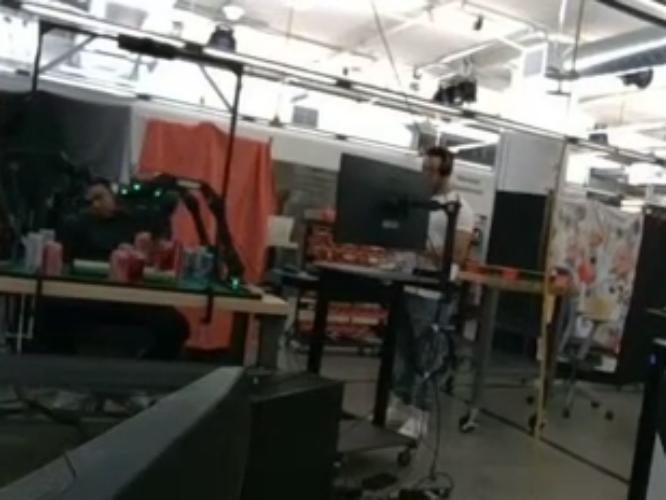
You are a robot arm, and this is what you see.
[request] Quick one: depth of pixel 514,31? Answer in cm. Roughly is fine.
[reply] 511
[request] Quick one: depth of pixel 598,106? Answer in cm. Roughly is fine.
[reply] 531
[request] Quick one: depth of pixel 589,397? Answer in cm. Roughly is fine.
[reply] 479
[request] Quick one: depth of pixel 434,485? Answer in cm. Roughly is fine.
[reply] 295
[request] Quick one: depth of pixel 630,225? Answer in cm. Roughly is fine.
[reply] 442
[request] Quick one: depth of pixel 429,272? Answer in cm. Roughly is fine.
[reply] 352
